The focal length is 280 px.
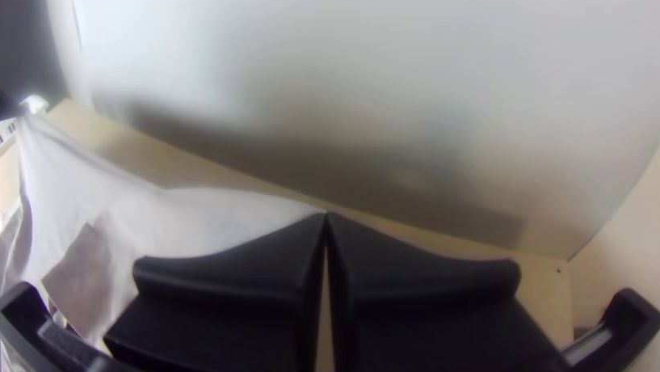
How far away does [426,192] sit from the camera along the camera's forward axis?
0.545m

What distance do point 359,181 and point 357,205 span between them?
0.261ft

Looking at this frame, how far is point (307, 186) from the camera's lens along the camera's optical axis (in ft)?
2.183

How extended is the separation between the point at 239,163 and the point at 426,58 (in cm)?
53.4

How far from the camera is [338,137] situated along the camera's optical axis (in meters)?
0.530

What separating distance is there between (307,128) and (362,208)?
231 millimetres

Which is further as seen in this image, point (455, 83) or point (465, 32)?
point (455, 83)

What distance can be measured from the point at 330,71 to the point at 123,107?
85.6 centimetres

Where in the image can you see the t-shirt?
(174, 220)

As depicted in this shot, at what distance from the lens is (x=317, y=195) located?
0.672m

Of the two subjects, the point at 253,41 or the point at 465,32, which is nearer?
the point at 465,32

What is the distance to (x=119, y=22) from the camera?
0.524 metres

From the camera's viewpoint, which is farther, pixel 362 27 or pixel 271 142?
pixel 271 142

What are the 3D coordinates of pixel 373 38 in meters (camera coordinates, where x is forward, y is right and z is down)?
(0.371, 0.067, -0.220)

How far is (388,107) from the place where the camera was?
44.7cm

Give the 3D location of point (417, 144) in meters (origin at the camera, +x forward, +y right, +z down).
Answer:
(0.477, 0.157, -0.072)

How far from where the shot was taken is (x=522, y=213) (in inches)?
19.23

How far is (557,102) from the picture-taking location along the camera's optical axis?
31.5 cm
